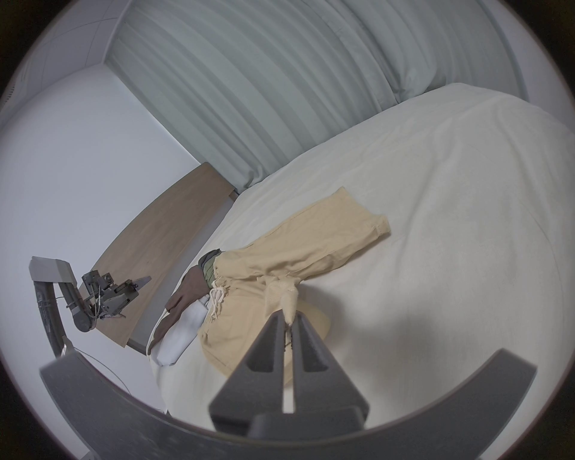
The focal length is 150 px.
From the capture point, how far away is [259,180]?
1.326 metres

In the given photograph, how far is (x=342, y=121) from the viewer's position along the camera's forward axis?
0.858 meters

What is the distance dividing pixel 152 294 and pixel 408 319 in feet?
3.700

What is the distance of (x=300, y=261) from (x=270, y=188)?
2.388 ft

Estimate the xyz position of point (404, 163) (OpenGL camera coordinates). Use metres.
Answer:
(0.285, 0.162, -0.301)

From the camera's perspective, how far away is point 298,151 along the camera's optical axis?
1.104 meters

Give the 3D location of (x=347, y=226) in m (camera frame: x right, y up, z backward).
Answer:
(0.115, 0.009, -0.283)

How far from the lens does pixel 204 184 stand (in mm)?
1212

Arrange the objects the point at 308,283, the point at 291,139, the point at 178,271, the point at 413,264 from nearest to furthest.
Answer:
the point at 413,264 → the point at 308,283 → the point at 178,271 → the point at 291,139

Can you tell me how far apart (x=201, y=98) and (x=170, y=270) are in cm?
129.6

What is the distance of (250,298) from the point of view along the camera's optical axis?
32.0 cm

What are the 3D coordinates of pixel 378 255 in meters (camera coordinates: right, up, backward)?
(0.136, -0.037, -0.208)

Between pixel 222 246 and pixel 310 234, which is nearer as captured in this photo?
pixel 310 234

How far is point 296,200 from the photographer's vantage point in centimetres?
54.6

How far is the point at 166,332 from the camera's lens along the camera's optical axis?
38.3cm

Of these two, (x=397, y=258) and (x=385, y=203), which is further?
(x=385, y=203)

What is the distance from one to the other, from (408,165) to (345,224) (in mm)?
224

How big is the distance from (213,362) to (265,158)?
1.298 m

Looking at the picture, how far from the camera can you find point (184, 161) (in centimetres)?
117.2

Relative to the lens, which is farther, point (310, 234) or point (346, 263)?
point (310, 234)

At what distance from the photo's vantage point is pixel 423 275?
0.146 metres

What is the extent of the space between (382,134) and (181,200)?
1.308 metres

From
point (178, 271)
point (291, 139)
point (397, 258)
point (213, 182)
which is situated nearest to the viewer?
point (397, 258)
